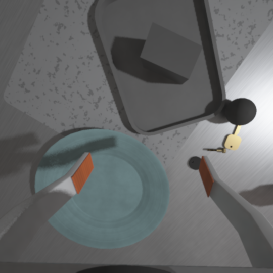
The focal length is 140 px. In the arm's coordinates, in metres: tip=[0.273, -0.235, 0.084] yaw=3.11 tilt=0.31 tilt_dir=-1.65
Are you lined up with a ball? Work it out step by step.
Ball: pixel (241, 111)
Spot straight below the gripper: (150, 137)
Gap right in the picture ≈ 0.129 m
Gap up in the picture ≈ 0.050 m
Picture right, in the arm's axes = (cos(yaw), sin(yaw)) = (cos(3.11), sin(3.11)) = (-1.000, 0.032)
Picture up, in the arm's axes = (-sin(yaw), cos(yaw)) = (-0.032, -1.000)
Move = gap right × picture right + gap up × picture up = 0.129 × (-1.000, 0.032) + 0.050 × (-0.032, -1.000) = (-0.131, -0.046) m
Goal = tip + move = (0.273, -0.235) + (-0.131, -0.046) = (0.142, -0.281) m
Distance to move = √((-0.131)² + (-0.046)²) = 0.139 m
Lined up (within 0.02 m)? 0.139 ≥ 0.02, so no
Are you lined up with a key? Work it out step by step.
Key: pixel (194, 163)
Spot straight below the gripper: (150, 137)
Gap right in the picture ≈ 0.081 m
Gap up in the picture ≈ -0.044 m
Picture right, in the arm's axes = (cos(yaw), sin(yaw)) = (cos(3.11), sin(3.11)) = (-1.000, 0.032)
Picture up, in the arm's axes = (-sin(yaw), cos(yaw)) = (-0.032, -1.000)
Move = gap right × picture right + gap up × picture up = 0.081 × (-1.000, 0.032) + (-0.044) × (-0.032, -1.000) = (-0.080, 0.047) m
Goal = tip + move = (0.273, -0.235) + (-0.080, 0.047) = (0.193, -0.188) m
Distance to move = √((-0.080)² + 0.047²) = 0.093 m
Lined up (within 0.02 m)? 0.093 ≥ 0.02, so no
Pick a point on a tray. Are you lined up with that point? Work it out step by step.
Tray: pixel (151, 89)
Spot straight below the gripper: (150, 137)
Gap right in the picture ≈ -0.001 m
Gap up in the picture ≈ 0.080 m
Picture right, in the arm's axes = (cos(yaw), sin(yaw)) = (cos(3.11), sin(3.11)) = (-1.000, 0.032)
Picture up, in the arm's axes = (-sin(yaw), cos(yaw)) = (-0.032, -1.000)
Move = gap right × picture right + gap up × picture up = -0.001 × (-1.000, 0.032) + 0.080 × (-0.032, -1.000) = (-0.002, -0.080) m
Goal = tip + move = (0.273, -0.235) + (-0.002, -0.080) = (0.271, -0.315) m
Distance to move = √((-0.002)² + (-0.080)²) = 0.080 m
Lined up (within 0.02 m)? 0.080 ≥ 0.02, so no
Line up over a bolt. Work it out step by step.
Bolt: pixel (222, 150)
Spot straight below the gripper: (150, 137)
Gap right in the picture ≈ 0.127 m
Gap up in the picture ≈ -0.018 m
Picture right, in the arm's axes = (cos(yaw), sin(yaw)) = (cos(3.11), sin(3.11)) = (-1.000, 0.032)
Picture up, in the arm's axes = (-sin(yaw), cos(yaw)) = (-0.032, -1.000)
Move = gap right × picture right + gap up × picture up = 0.127 × (-1.000, 0.032) + (-0.018) × (-0.032, -1.000) = (-0.126, 0.022) m
Goal = tip + move = (0.273, -0.235) + (-0.126, 0.022) = (0.147, -0.213) m
Distance to move = √((-0.126)² + 0.022²) = 0.128 m
Lined up already (within 0.02 m)? 0.128 ≥ 0.02, so no
